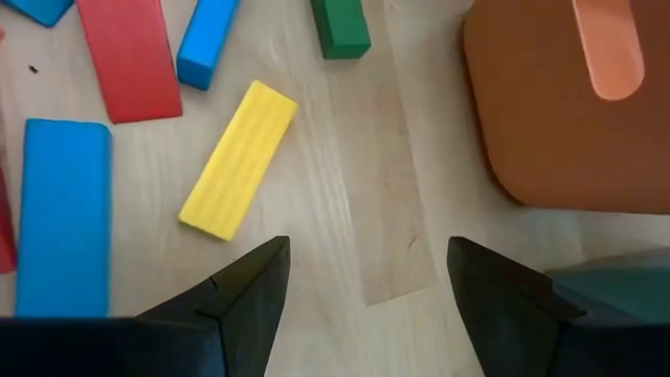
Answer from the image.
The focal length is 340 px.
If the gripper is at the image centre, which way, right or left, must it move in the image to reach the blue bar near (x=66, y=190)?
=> Left
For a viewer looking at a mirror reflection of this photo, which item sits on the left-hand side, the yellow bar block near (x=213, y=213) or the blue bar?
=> The yellow bar block
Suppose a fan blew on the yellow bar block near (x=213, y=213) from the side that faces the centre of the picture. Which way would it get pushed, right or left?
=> Left
